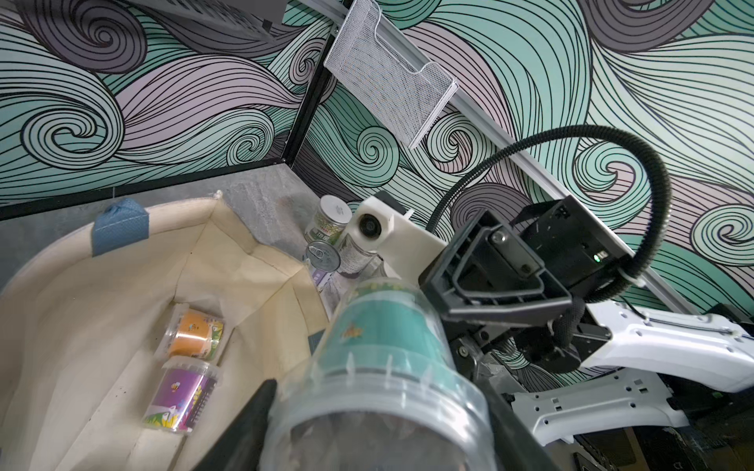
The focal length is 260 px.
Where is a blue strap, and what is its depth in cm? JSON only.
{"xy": [121, 224], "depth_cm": 20.0}
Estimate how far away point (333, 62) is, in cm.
61.3
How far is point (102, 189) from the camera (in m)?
0.455
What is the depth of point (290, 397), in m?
0.073
